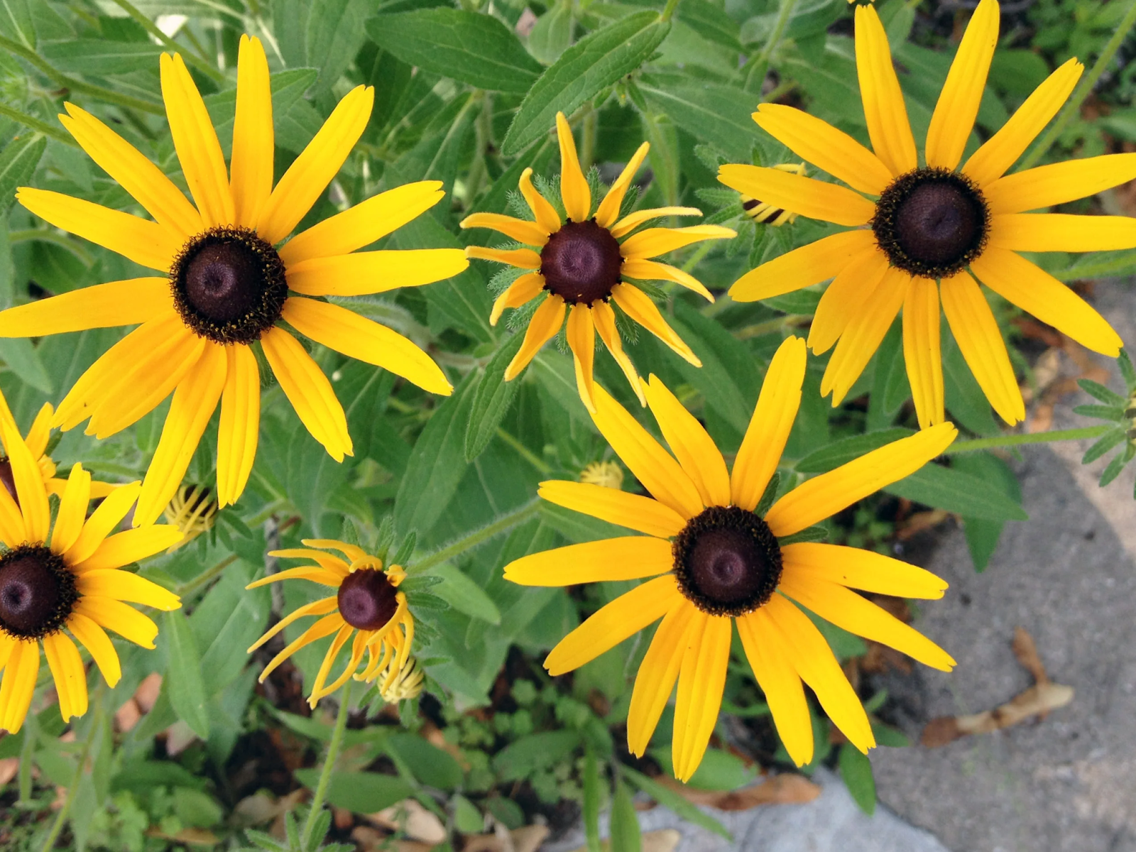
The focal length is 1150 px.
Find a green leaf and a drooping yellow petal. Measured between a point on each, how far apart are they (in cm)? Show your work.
Green leaf: at (458, 47), depth ≈ 20.8 cm
Drooping yellow petal: at (253, 133), depth ≈ 17.4 cm
Difference in the image plane ≈ 3.7 cm
Depth difference = 20.8 − 17.4 = 3.4 cm
Total distance = √(difference in the image plane² + depth difference²) = √(3.7² + 3.4²) = 5.0 cm
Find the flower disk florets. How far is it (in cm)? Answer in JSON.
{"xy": [228, 285], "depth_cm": 17.7}
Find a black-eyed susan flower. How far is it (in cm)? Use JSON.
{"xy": [733, 569], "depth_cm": 18.1}
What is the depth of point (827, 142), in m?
0.179
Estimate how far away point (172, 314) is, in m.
0.183
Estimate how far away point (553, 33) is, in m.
0.210
